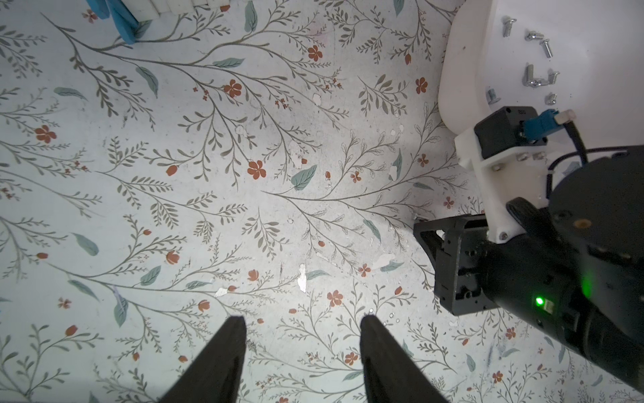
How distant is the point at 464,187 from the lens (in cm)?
27.9

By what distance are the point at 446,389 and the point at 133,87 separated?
0.274 meters

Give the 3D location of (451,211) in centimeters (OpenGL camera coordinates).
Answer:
(18.1, -1.3, -28.0)

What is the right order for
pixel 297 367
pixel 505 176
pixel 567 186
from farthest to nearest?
pixel 297 367 → pixel 505 176 → pixel 567 186

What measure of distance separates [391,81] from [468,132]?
3.84 inches

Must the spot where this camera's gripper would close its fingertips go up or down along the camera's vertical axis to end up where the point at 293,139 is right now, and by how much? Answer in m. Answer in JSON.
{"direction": "up", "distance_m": 0.109}

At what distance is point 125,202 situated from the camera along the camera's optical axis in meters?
0.208

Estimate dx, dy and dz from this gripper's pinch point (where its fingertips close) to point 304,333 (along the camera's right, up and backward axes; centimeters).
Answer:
(-0.2, -9.1, -16.1)

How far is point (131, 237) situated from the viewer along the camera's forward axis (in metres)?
0.212

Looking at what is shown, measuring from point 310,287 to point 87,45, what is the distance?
292 millimetres

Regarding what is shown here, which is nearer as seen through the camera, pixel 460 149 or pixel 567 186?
pixel 567 186

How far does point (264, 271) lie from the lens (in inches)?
9.49

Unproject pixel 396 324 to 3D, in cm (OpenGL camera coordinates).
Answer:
(3.5, -4.5, -8.6)

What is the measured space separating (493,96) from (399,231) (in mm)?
191

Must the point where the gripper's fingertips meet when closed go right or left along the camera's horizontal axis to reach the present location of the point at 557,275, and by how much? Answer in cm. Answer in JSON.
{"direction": "right", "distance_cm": 15.5}

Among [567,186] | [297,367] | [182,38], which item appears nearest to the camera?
[567,186]

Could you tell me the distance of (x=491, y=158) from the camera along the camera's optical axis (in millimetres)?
179

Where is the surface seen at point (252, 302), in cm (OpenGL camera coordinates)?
(-5.8, -10.2, -24.1)

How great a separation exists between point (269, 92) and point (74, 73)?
163 mm

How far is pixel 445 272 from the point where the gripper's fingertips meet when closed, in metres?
0.151

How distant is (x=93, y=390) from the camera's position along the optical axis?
21.8cm

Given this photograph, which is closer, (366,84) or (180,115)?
(180,115)

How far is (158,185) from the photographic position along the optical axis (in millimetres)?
212

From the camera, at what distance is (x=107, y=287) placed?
0.212 m

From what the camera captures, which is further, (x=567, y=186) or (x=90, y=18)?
(x=90, y=18)

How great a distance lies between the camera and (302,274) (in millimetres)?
250

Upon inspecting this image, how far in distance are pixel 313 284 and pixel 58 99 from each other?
0.282 m
